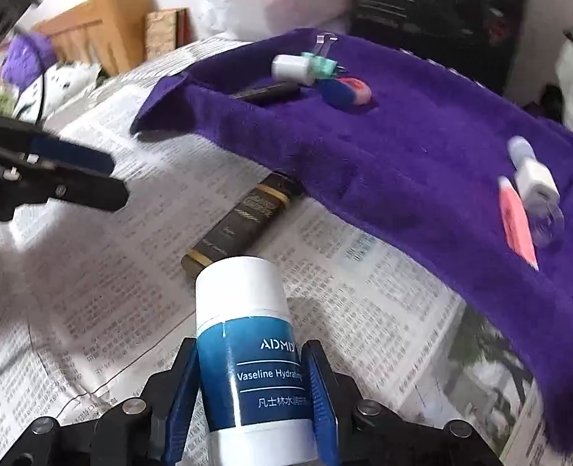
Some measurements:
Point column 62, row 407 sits 9.6 cm from the camera.
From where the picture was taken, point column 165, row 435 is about 5.9 cm away.
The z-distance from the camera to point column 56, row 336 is 11.9 cm.
